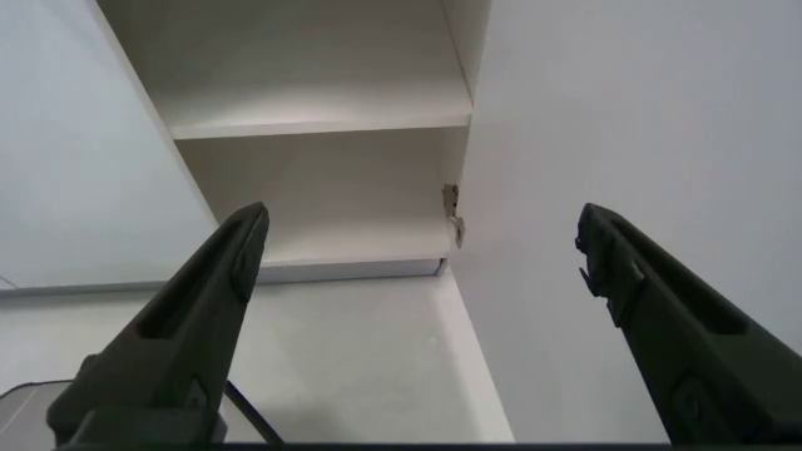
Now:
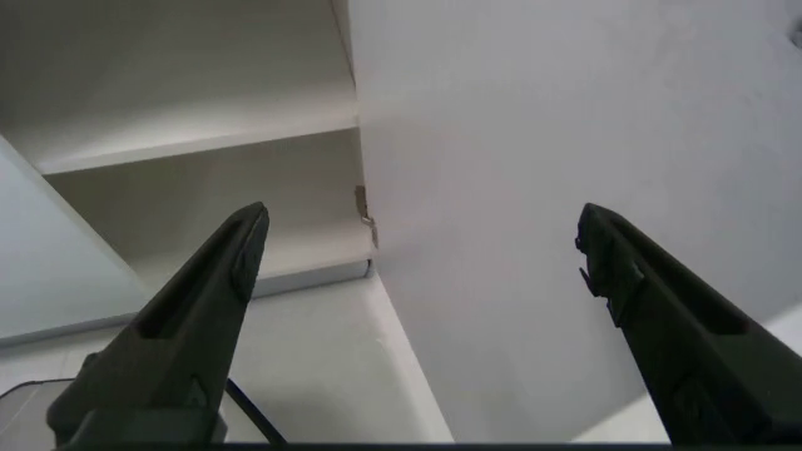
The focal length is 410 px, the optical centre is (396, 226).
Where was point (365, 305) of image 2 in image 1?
[430, 303]
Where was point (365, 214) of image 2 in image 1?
[452, 213]
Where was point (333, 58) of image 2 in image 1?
[445, 57]
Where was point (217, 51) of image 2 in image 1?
[332, 41]
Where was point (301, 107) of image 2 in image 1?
[413, 101]
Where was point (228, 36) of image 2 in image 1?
[343, 28]
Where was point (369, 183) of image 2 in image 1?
[464, 183]
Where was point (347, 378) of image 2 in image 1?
[407, 373]
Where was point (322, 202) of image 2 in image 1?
[403, 197]
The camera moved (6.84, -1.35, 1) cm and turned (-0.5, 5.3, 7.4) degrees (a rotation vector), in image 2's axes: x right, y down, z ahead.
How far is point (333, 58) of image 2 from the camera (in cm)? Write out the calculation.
In image 1: (445, 57)
Lens distortion: small
With the camera's turn undone = (445, 57) rotated by (0.5, -5.3, -7.4) degrees = (385, 51)
Parallax in x = 385 − 333 = 52 px
Pixels from centre = 385 − 396 = -11 px
Depth = (focal length × move right − pixels from centre × move ahead) / parallax = (410 × 6.84 − (-11) × 1) / 52 = (2804.4 − (-11)) / 52 = 2815.4 / 52 = 54.1 cm
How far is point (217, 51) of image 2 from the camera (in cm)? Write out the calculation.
In image 1: (332, 41)
Lens distortion: small
With the camera's turn undone = (332, 41) rotated by (0.5, -5.3, -7.4) degrees = (268, 45)
Parallax in x = 268 − 217 = 51 px
Pixels from centre = 268 − 396 = -128 px
Depth = (focal length × move right − pixels from centre × move ahead) / parallax = (410 × 6.84 − (-128) × 1) / 51 = (2804.4 − (-128)) / 51 = 2932.4 / 51 = 57.5 cm
